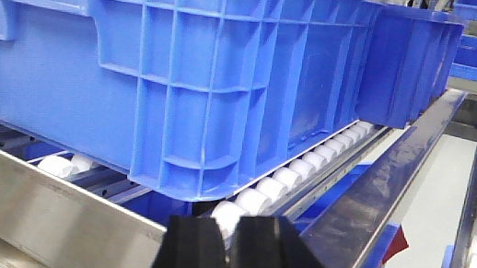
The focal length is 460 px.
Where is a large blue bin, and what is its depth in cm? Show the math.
Pixel: (413, 51)
Edge pixels: (394, 126), (423, 9)
Apparent size = sqrt((423 - 394)^2 + (126 - 9)^2) = 121 px
True size: about 16.9 cm
Distance from the camera = focal length * true size / apparent size = 460 * 16.9 / 121 = 64.2 cm
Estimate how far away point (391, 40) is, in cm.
64.1
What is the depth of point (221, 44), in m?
0.30
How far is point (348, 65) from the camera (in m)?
0.56
